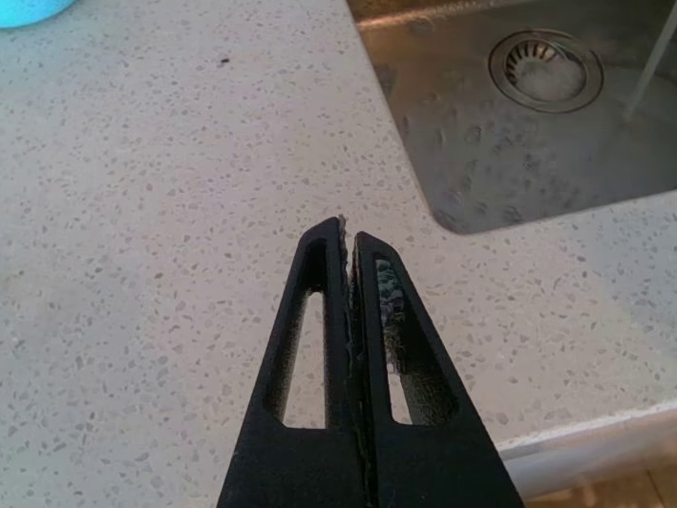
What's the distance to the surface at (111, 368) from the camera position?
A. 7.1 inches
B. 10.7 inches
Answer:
B. 10.7 inches
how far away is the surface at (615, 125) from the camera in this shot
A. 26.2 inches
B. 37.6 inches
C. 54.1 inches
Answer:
A. 26.2 inches
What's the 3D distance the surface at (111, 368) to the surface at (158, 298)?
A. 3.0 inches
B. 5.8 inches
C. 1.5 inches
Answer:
C. 1.5 inches
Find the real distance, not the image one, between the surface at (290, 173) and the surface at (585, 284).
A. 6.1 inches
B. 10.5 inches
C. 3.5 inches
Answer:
A. 6.1 inches
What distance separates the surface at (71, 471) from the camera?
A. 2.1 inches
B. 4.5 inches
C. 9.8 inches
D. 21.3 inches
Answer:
C. 9.8 inches
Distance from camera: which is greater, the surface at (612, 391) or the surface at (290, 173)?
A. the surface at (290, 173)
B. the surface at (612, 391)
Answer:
A. the surface at (290, 173)
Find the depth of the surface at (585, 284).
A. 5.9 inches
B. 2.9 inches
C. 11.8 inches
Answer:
C. 11.8 inches
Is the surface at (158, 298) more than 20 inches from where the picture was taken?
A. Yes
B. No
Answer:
B. No
